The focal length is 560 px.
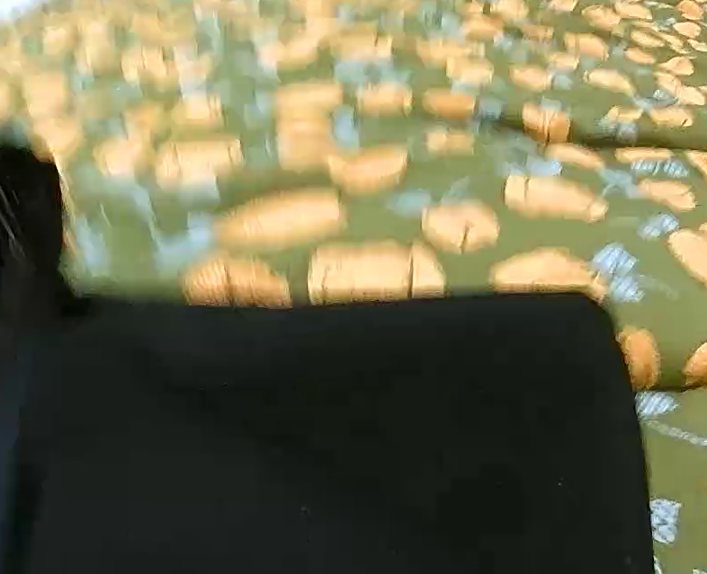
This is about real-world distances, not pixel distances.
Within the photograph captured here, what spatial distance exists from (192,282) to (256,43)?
0.286 m

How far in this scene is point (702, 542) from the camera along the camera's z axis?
0.111 meters

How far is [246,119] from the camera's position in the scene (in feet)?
0.977

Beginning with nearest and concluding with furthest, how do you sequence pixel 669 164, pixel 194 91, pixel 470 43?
pixel 669 164
pixel 194 91
pixel 470 43

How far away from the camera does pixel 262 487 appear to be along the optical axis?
0.109 meters

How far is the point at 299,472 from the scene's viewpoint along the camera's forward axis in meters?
0.113

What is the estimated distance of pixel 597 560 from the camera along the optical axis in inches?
3.90

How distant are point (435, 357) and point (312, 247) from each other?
0.245 feet

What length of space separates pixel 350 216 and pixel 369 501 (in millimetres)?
122

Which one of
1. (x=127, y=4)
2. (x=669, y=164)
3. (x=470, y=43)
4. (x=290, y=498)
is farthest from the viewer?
(x=127, y=4)

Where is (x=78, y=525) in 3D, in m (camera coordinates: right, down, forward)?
(-0.059, 0.050, 0.100)

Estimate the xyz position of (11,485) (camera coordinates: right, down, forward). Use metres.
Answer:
(-0.080, 0.044, 0.106)

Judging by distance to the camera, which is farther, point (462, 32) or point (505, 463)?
point (462, 32)

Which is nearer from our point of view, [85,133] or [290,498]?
[290,498]

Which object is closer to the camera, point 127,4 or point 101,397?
point 101,397

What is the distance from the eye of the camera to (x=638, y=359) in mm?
152

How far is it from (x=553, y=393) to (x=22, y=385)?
0.134 m

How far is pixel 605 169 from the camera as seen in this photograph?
0.258 metres

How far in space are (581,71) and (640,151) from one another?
12.1cm

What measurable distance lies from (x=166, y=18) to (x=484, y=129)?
425 millimetres

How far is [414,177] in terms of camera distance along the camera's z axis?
0.234 metres

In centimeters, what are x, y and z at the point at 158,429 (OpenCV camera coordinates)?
(-4.4, 3.2, 11.8)

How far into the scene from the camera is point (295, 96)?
0.319 meters
